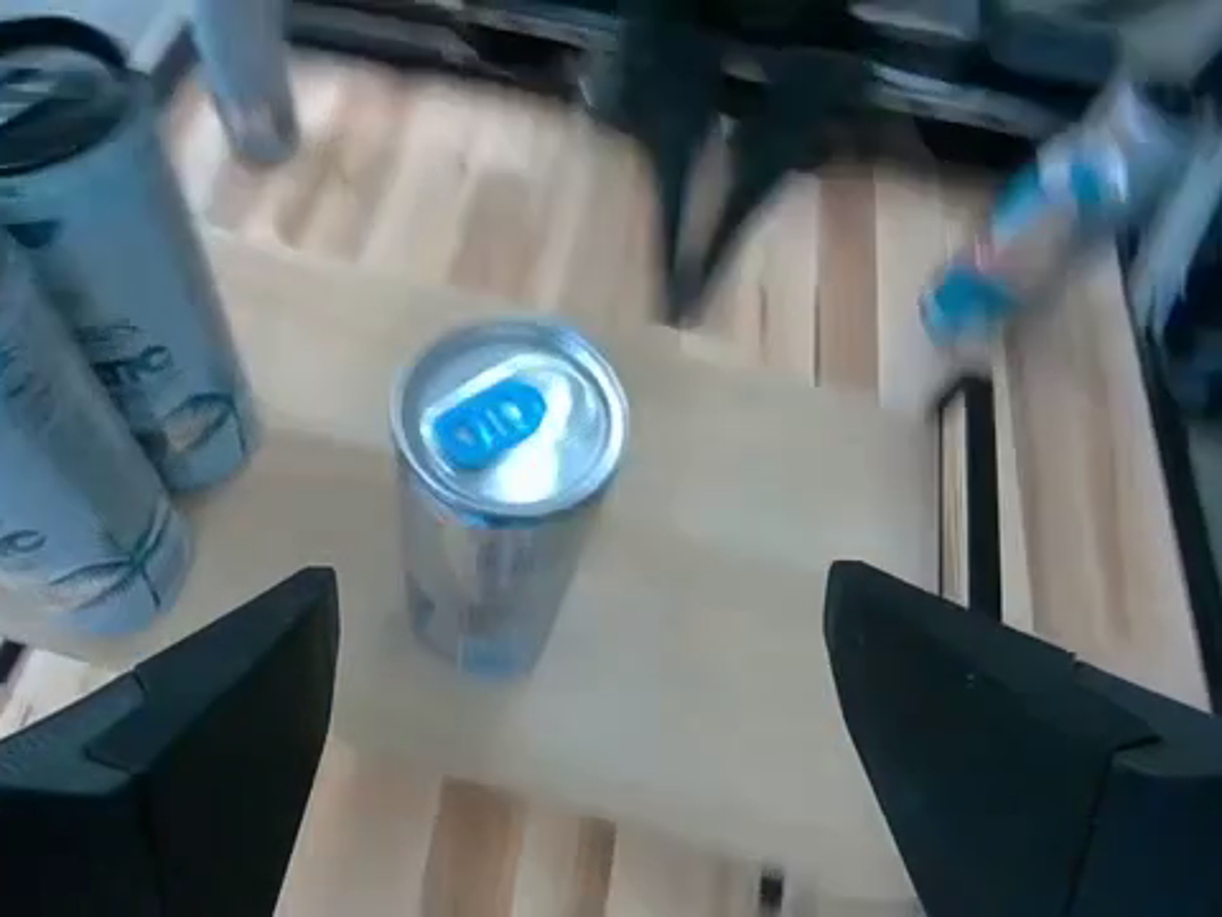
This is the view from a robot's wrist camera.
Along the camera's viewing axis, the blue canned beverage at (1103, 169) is 0.46 m out.
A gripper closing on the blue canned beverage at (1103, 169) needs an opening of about 0.06 m.
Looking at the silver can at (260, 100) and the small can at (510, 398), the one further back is the silver can.
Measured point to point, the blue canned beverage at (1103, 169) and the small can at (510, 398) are 0.46 m apart.
